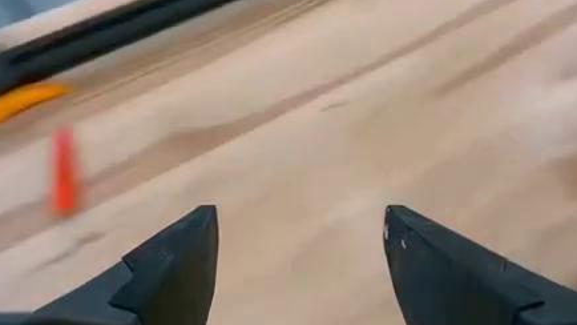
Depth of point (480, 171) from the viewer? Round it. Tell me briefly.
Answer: In this image, the depth of point (480, 171) is roughly 14 in.
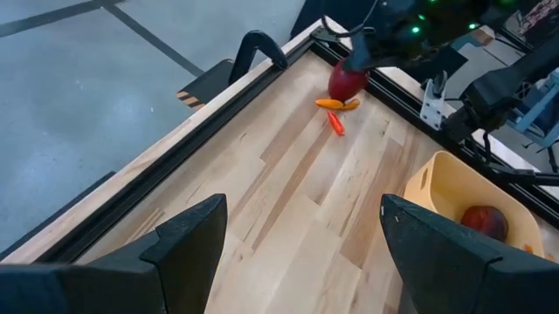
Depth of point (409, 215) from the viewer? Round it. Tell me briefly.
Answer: In this image, the depth of point (409, 215) is roughly 3 in.
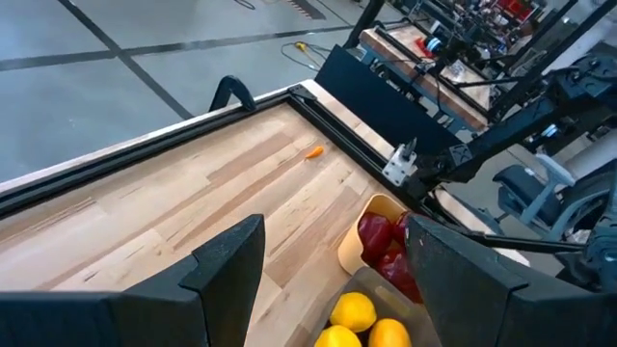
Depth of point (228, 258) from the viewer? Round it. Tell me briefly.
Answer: In this image, the depth of point (228, 258) is roughly 3 in.
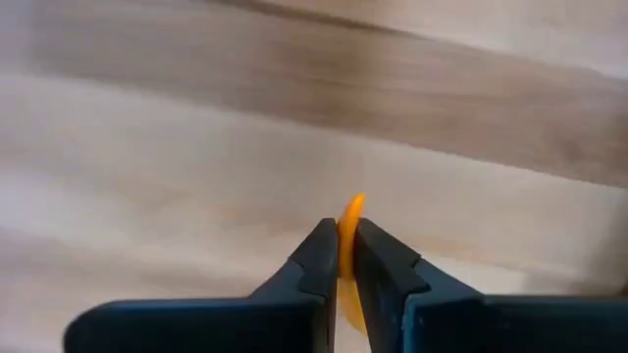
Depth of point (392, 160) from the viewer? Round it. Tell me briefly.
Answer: In this image, the depth of point (392, 160) is roughly 6 in.
